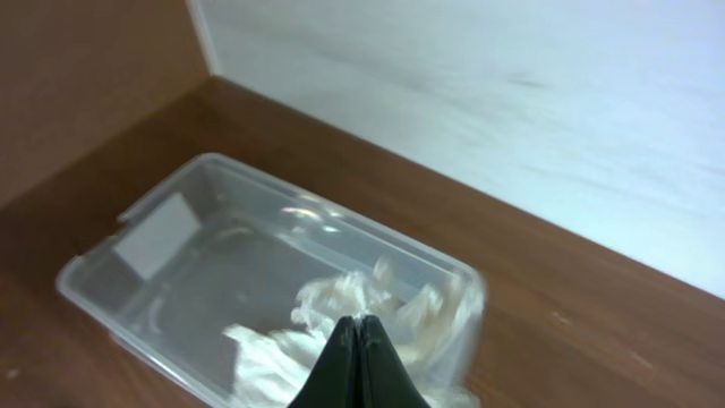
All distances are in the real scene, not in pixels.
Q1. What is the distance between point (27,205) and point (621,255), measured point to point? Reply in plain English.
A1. The direct distance between point (27,205) and point (621,255) works out to 760 millimeters.

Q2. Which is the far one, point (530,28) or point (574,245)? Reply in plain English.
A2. Ranking point (530,28) and point (574,245) by depth, the farther comes out as point (574,245).

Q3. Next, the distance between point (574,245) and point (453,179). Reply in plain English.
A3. distance from point (574,245) to point (453,179) is roughly 173 millimeters

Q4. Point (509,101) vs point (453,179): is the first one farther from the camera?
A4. No.

